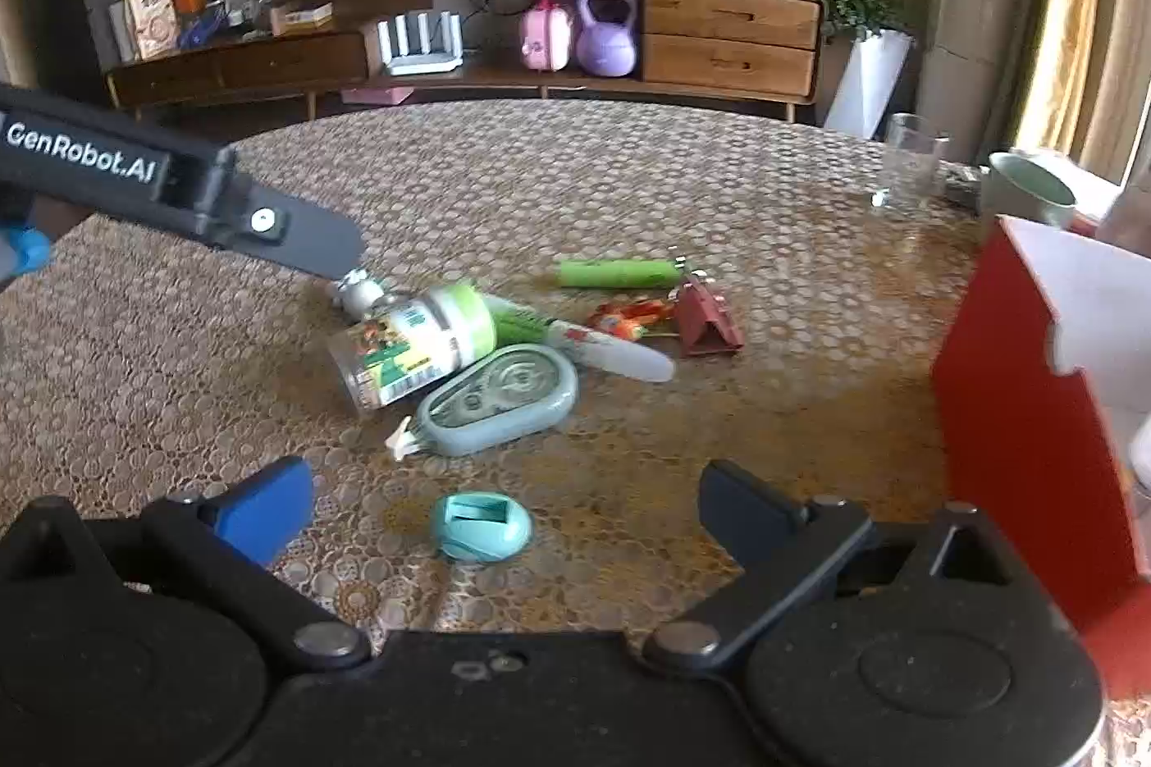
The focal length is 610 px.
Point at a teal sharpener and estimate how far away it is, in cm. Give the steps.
Pixel: (481, 528)
Edge pixels: (431, 528), (533, 528)
Size in pixels = 533 − 431 = 102 px
Physical size ≈ 4.0 cm
Distance from the camera = focal length × physical size / size in pixels = 610 × 4.0 / 102 = 23.9 cm
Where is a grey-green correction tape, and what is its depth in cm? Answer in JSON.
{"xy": [502, 401], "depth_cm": 28.6}
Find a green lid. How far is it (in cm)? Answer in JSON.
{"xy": [472, 321], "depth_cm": 29.7}
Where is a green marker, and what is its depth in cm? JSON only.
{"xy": [617, 274], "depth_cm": 36.0}
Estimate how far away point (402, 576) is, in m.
0.231
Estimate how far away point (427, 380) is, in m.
0.292
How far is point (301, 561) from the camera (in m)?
0.236
